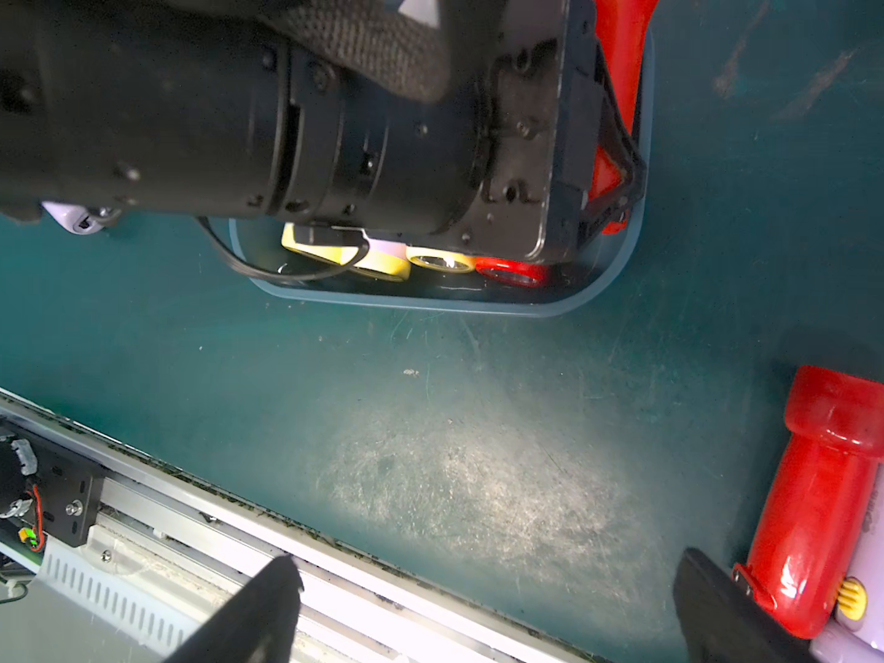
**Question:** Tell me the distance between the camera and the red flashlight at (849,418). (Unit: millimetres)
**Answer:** 192mm from the camera.

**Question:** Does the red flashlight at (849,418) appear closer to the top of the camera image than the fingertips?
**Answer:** Yes.

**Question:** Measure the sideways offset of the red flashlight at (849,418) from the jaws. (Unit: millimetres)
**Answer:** From here, 174mm to the right.

